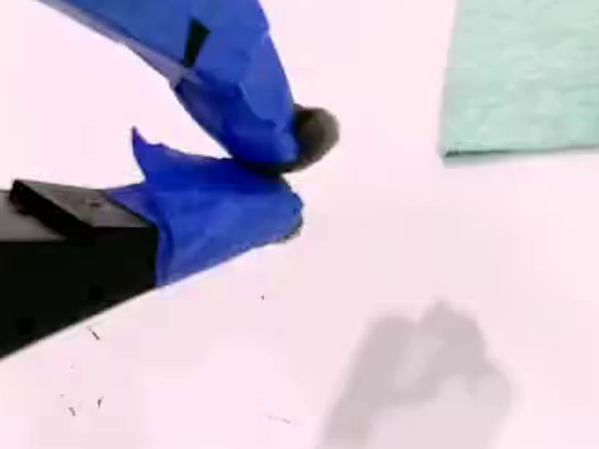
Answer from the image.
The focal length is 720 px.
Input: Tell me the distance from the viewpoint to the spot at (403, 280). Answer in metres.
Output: 0.165
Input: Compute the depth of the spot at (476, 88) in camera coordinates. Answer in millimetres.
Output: 163
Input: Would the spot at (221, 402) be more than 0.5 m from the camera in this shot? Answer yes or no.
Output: no
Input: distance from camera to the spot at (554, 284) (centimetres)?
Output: 14.2
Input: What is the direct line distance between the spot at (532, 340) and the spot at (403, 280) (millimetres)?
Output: 34
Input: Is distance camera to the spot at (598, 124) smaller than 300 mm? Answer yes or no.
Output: yes
